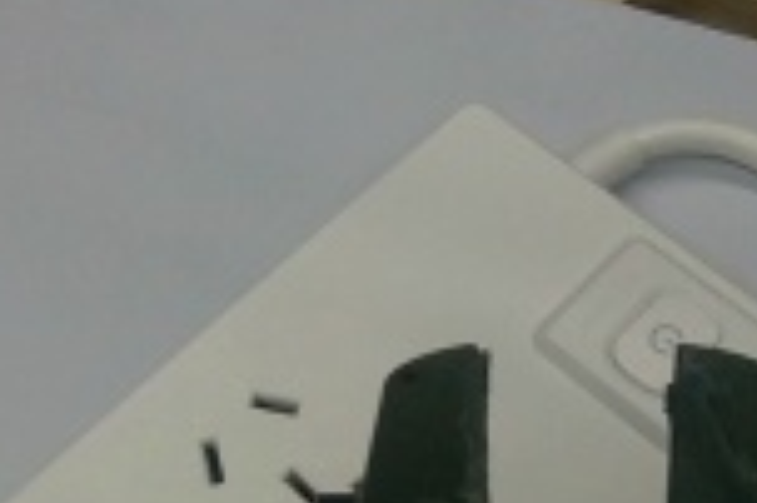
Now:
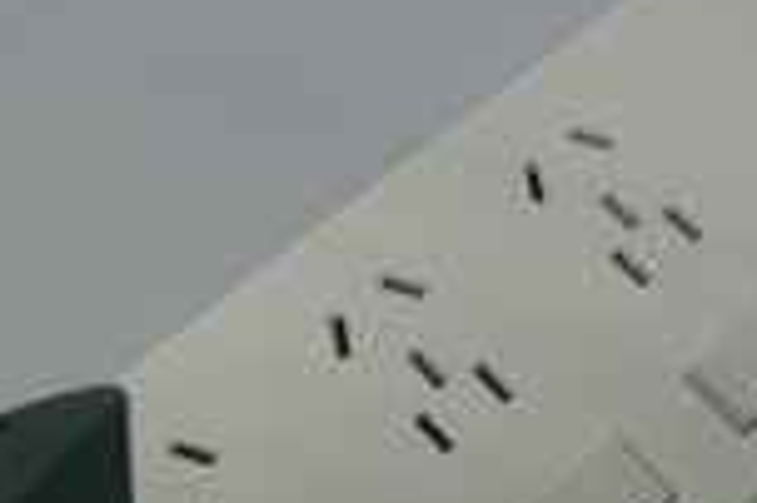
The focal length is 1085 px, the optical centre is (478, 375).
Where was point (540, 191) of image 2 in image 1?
[219, 471]
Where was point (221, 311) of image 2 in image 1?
out of view
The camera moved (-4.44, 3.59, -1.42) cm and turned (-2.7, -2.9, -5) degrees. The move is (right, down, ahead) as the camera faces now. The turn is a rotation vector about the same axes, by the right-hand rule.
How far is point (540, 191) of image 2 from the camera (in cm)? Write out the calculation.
Match in image 1: (219, 471)
Lens distortion: small
Without the rotation = (219, 471) rotated by (2.7, 2.9, 5) degrees = (272, 399)
Disparity in x = 272 - 540 = -268 px
Pixels from centre = 272 - 478 = -206 px
Depth = (focal length * move right - pixels from centre * move ahead) / disparity = (1085 * (-4.44) - (-206) * (-1.42)) / (-268) = (-4817.4 - 292.52) / (-268) = -5109.92 / (-268) = 19.1 cm
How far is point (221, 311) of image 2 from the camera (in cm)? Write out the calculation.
Match in image 1: out of view, so can't triangulate
Estimated depth ~ 18.2 cm
